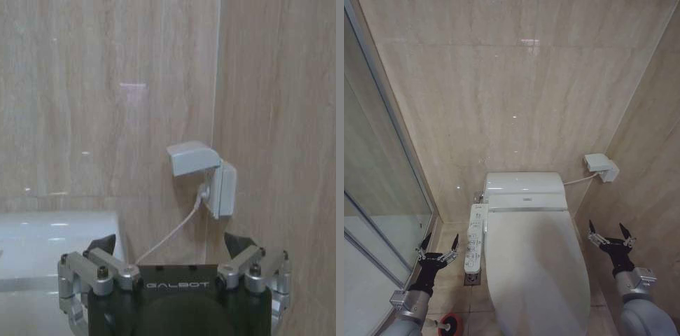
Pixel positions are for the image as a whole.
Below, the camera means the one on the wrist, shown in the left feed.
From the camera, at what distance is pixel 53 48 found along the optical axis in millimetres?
541

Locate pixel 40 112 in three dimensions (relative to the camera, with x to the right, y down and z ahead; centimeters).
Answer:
(-31.9, -10.3, 55.7)

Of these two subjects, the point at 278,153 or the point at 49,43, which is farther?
the point at 49,43

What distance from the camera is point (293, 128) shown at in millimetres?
361

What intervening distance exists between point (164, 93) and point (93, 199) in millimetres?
288

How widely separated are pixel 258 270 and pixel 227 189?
1.350 ft

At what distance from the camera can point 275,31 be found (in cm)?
40.3

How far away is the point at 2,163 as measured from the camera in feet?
1.816

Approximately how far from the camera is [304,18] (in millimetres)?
342

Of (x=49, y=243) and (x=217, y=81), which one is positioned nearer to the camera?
(x=49, y=243)

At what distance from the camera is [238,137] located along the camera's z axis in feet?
1.725

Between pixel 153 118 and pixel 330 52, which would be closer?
pixel 330 52

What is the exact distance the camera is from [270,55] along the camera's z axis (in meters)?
0.415

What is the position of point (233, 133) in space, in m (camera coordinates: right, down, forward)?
(0.157, -0.061, 0.548)

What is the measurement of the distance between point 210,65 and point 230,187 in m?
0.249

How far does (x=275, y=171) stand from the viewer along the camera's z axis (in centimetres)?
40.3

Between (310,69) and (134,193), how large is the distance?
1.511 feet
